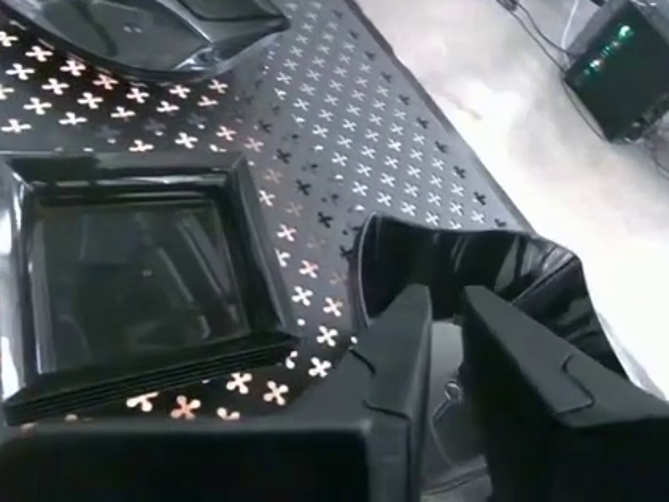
* **horizontal and vertical end effector correction for the black plate at pixel (108, 208):** left 99 millimetres, then up 6 millimetres
* **forward fingertip travel left to the black plate at pixel (108, 208):** 49 millimetres
